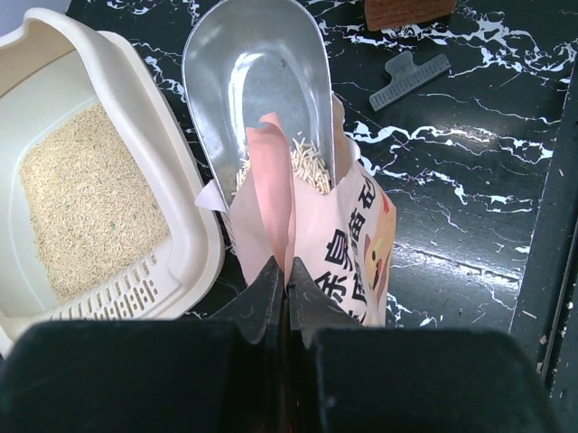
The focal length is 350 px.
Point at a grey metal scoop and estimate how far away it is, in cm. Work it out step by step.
Pixel: (256, 62)
Opposite edges: (189, 110), (329, 83)
Apparent size = √((329 − 189)² + (110 − 83)²) = 143 px
Actual size ≈ 8.0 cm
Depth = focal length × actual size ÷ apparent size = 350 × 8.0 ÷ 143 = 19.6 cm
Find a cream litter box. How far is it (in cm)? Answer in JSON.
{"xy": [60, 67], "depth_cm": 43.5}
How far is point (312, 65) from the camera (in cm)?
19.1
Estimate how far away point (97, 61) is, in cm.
33.5
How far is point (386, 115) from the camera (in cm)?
41.1
